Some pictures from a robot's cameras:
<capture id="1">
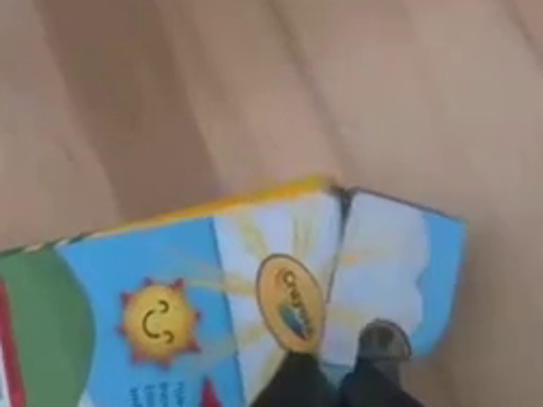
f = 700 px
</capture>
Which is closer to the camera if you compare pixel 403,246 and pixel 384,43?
pixel 403,246
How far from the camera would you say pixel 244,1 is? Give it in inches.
5.6 inches
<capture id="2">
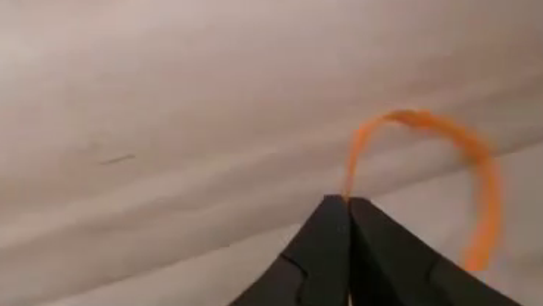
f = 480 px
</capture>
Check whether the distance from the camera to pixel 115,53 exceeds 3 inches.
yes
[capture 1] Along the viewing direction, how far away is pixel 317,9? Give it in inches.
5.4 inches
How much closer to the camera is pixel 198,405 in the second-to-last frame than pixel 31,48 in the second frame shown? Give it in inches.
1.4 inches
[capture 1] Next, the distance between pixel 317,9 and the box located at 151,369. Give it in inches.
2.9 inches
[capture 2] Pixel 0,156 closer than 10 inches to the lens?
yes
